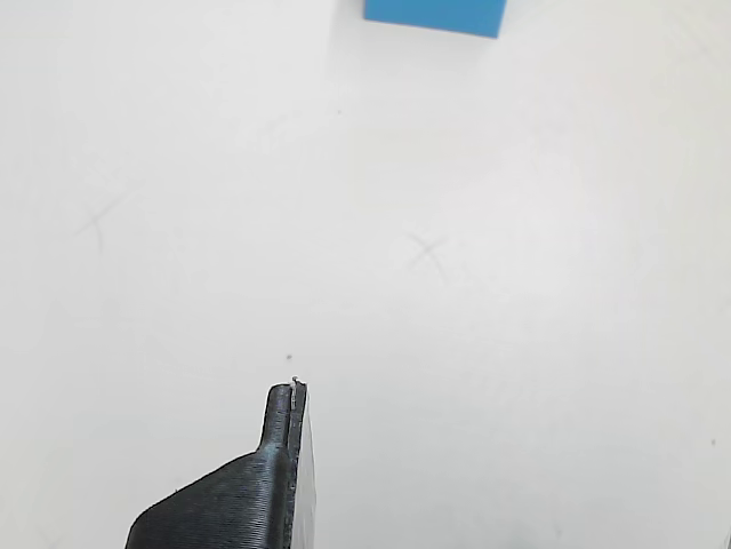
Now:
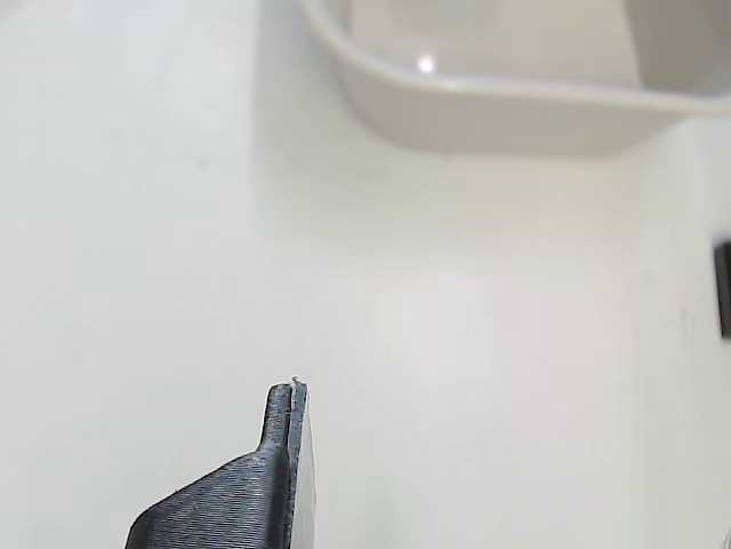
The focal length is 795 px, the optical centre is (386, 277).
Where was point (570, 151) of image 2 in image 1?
out of view
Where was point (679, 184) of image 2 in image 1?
out of view
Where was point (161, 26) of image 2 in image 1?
out of view
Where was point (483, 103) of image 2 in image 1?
out of view
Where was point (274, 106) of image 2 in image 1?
out of view
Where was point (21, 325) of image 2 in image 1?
out of view
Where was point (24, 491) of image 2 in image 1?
[102, 29]
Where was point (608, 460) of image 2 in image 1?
out of view
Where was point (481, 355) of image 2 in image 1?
out of view
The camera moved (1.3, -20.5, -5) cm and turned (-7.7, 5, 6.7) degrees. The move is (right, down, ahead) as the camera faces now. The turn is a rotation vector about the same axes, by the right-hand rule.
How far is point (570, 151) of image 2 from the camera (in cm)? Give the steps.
Same point in image 1: out of view, so can't triangulate
Depth by eye ≈ 35.0 cm
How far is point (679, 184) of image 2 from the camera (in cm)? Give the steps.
Same point in image 1: out of view, so can't triangulate
Depth by eye ≈ 36.6 cm
